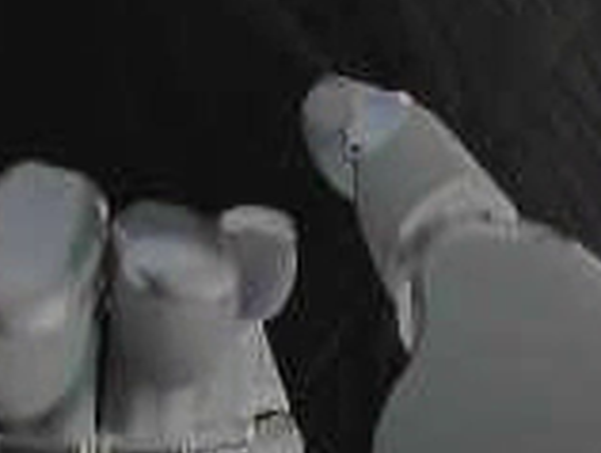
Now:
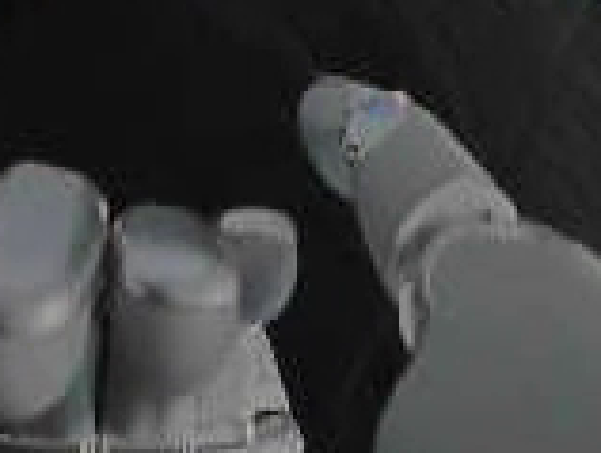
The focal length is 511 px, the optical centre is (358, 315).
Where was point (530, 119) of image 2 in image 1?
[521, 118]
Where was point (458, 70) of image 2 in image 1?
[451, 61]
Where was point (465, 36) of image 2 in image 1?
[461, 29]
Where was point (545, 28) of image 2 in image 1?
[542, 30]
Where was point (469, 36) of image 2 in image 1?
[464, 29]
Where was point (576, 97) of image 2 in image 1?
[569, 100]
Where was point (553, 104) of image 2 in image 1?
[545, 105]
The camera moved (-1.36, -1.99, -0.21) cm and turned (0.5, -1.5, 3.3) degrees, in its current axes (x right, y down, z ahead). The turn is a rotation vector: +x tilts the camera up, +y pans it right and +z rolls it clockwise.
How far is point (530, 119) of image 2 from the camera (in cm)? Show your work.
In image 1: (521, 118)
Lens distortion: too large to triangulate
Depth ≈ 125.6 cm
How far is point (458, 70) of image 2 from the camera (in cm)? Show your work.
In image 1: (451, 61)
Lens distortion: too large to triangulate
Depth ≈ 109.7 cm
